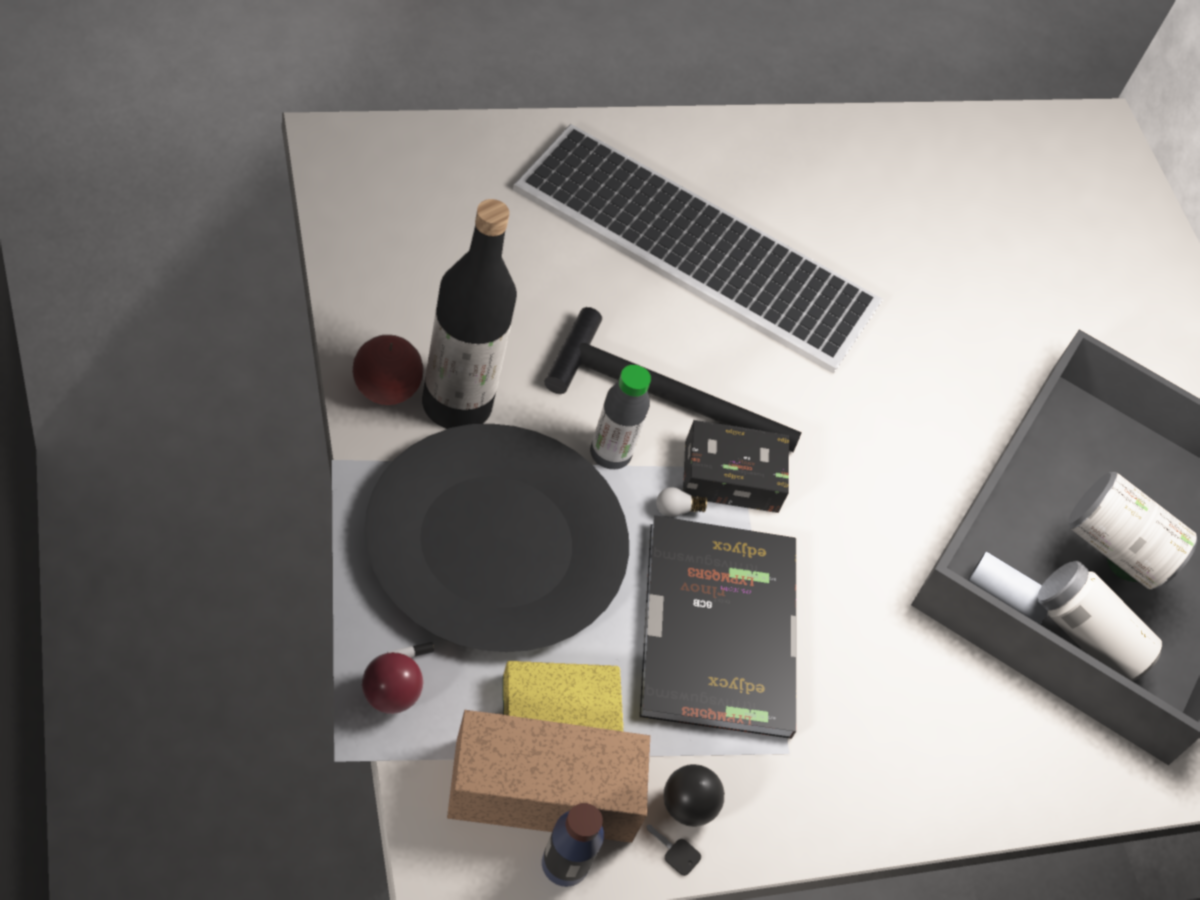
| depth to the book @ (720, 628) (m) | 1.65 |
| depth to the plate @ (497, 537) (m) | 1.68 |
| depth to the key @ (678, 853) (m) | 1.52 |
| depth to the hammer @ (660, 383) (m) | 1.80 |
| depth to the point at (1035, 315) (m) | 1.99 |
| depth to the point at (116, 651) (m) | 2.28 |
